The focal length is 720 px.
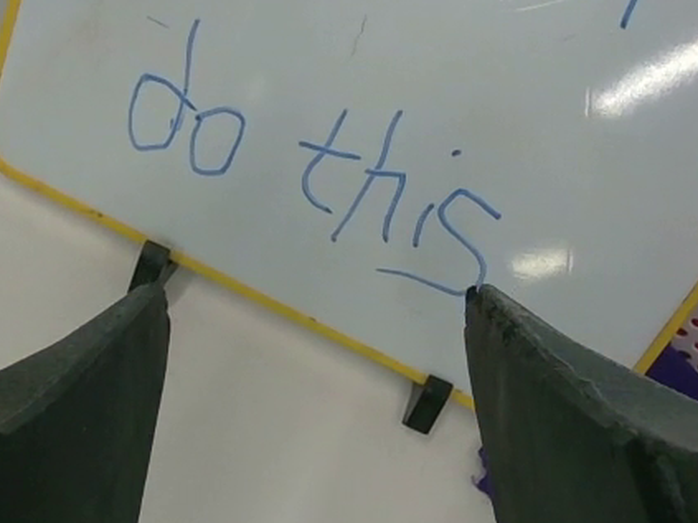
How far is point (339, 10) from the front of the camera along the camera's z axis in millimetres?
303

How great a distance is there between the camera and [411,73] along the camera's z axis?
0.309 metres

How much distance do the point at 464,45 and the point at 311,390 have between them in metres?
0.189

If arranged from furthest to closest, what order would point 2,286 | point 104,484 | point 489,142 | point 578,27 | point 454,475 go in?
point 454,475
point 2,286
point 489,142
point 578,27
point 104,484

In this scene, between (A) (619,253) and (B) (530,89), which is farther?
(A) (619,253)

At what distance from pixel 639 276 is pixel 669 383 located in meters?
0.124

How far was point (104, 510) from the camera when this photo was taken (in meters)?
0.107

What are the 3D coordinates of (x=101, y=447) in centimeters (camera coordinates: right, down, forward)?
(-3.6, 2.7, 10.4)

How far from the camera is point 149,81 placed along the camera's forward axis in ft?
1.072

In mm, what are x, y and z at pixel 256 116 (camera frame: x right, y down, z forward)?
(-43, -68, 326)

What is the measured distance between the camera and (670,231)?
0.320 m

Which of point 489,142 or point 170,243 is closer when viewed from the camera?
point 489,142

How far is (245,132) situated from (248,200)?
0.033 meters

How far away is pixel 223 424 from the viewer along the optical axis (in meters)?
0.355

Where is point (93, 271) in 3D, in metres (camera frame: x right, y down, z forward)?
(-0.133, 0.005, 0.368)

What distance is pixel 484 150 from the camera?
1.044 feet

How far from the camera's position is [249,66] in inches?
12.51

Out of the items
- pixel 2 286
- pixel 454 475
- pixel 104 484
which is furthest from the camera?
pixel 454 475

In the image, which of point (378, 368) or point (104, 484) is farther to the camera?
point (378, 368)

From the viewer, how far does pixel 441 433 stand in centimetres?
38.7

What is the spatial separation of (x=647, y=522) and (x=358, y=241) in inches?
10.96

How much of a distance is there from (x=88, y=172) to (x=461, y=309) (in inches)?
7.71

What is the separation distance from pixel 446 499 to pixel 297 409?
8.8 centimetres
